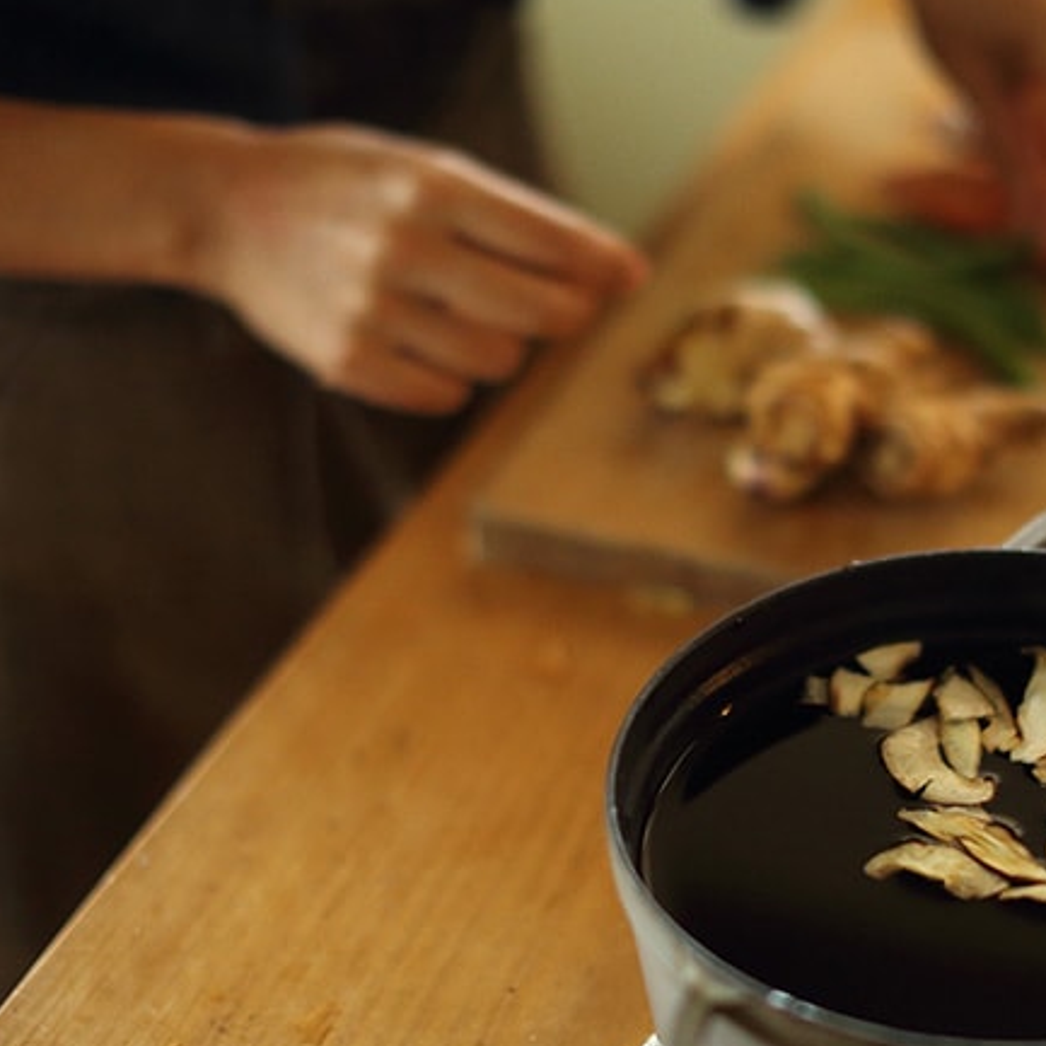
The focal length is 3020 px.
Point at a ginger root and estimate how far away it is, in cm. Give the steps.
Position in the image: (837, 399)
Edge pixels: (653, 361), (1035, 438)
Apparent span = sqrt((1035 - 653)^2 + (438 - 361)^2) = 390 px
Actual span: about 13.6 cm
Depth = focal length * actual span / apparent span = 3020 * 13.6 / 390 = 105.3 cm
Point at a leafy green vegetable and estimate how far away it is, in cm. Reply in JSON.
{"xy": [928, 283], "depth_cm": 116.4}
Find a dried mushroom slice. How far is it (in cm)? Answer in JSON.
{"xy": [984, 841], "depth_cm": 81.1}
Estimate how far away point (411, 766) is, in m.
0.966
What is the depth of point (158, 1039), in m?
0.867
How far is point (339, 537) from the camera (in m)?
1.287
